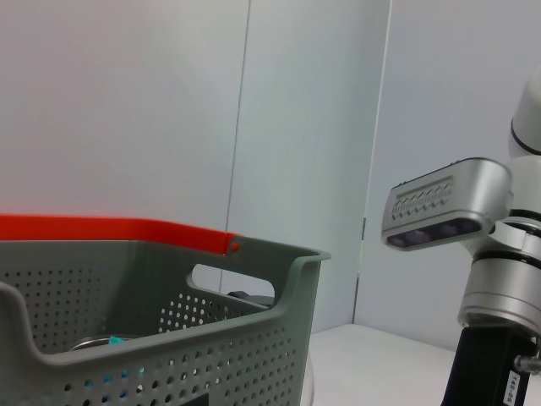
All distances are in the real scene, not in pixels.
d(pixel (257, 153), pixel (148, 370)) ... 47.9 centimetres
camera distance pixel (155, 326) minus pixel (148, 370) ... 27.1 centimetres
distance between pixel (433, 321) and pixel (147, 294) ... 56.1 centimetres
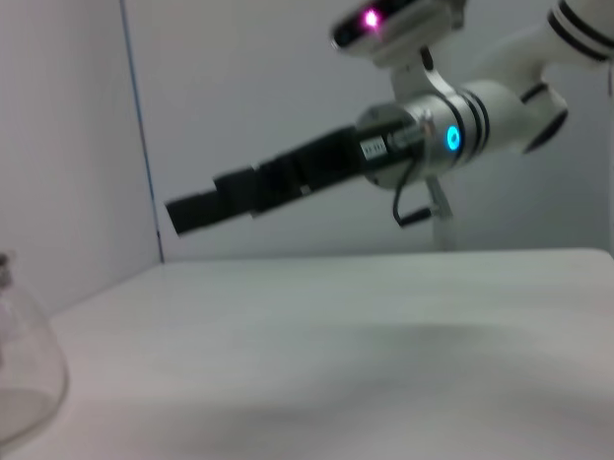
d(pixel (62, 317), pixel (340, 15)) ... 48.5 centimetres
camera distance pixel (340, 15) minus pixel (133, 451) ... 38.6 centimetres
distance between pixel (527, 442) and pixel (490, 65) ... 25.8 centimetres
